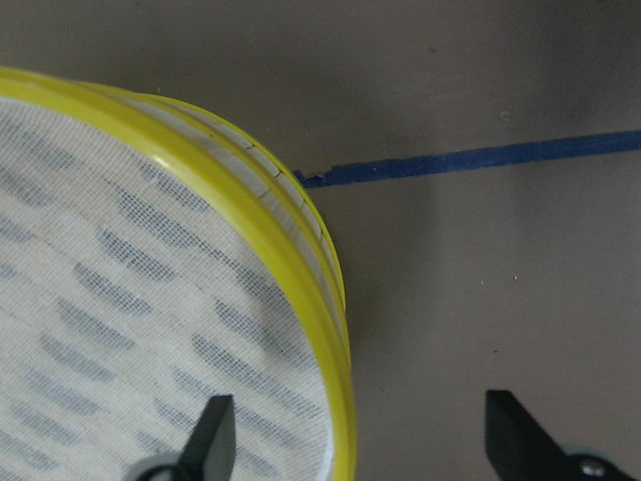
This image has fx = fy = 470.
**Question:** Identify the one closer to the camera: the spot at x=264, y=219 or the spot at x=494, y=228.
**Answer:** the spot at x=264, y=219

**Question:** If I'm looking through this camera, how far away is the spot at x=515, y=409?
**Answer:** 0.133m

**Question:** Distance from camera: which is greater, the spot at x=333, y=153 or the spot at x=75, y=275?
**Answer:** the spot at x=333, y=153

